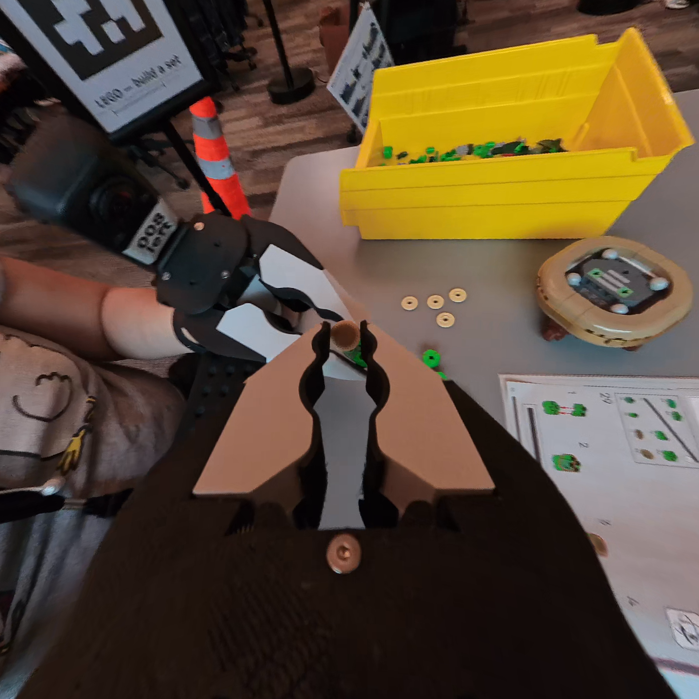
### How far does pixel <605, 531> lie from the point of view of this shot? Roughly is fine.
Roughly 0.20m

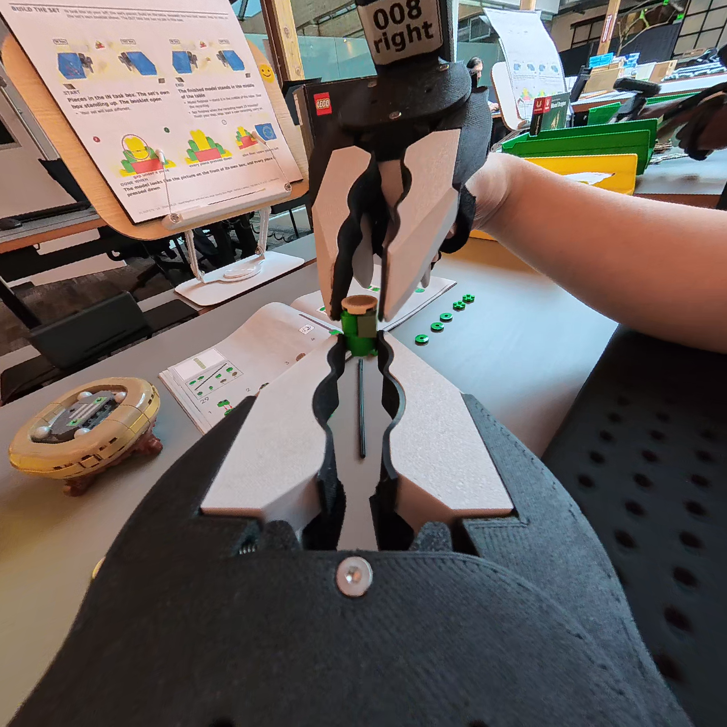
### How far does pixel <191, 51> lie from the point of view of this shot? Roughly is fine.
Roughly 0.43m

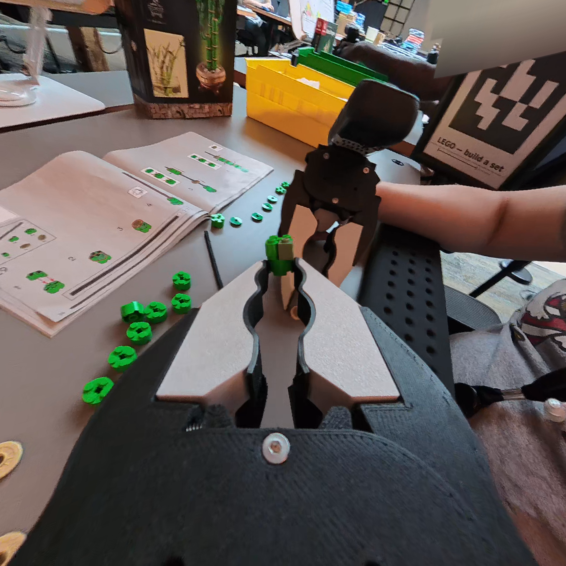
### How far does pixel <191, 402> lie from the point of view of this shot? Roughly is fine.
Roughly 0.06m

